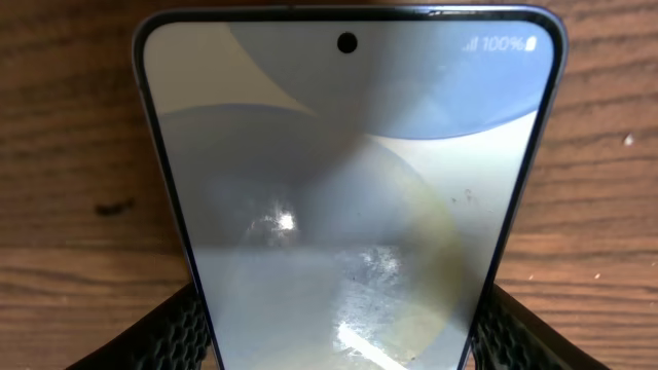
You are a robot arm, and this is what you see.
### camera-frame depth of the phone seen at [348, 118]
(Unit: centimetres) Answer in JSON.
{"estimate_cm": 6.3}

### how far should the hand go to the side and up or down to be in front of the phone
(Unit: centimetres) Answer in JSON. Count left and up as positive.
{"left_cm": -0.4, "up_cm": 5.6}

